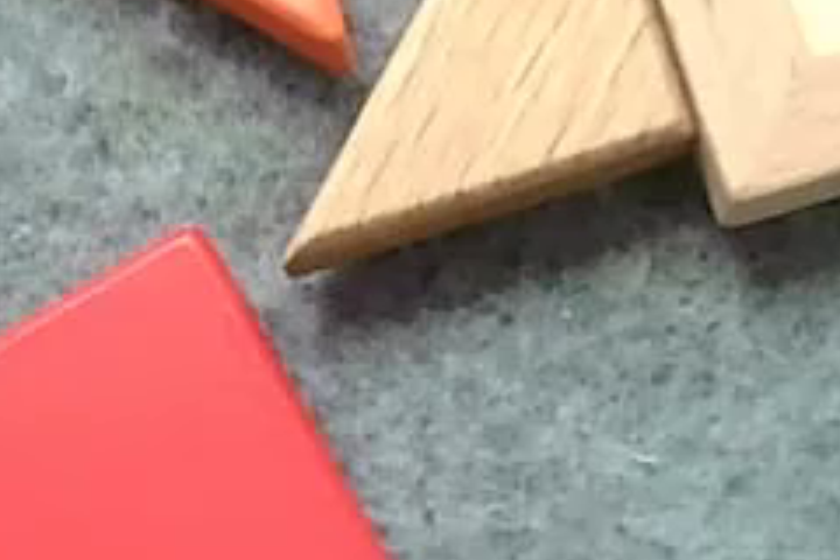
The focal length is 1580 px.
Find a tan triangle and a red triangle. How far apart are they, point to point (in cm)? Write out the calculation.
Tan triangle: pixel (526, 89), depth ≈ 12.7 cm
Red triangle: pixel (106, 516), depth ≈ 13.1 cm
Offset in the image plane ≈ 4.8 cm
Depth offset = 13.1 - 12.7 = 0.4 cm
Straight-line distance = sqrt(offset in the image plane^2 + depth offset^2) = sqrt(4.8^2 + 0.4^2) = 4.8 cm
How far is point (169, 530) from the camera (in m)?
0.130
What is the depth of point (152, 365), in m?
0.131
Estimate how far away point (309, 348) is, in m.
0.137
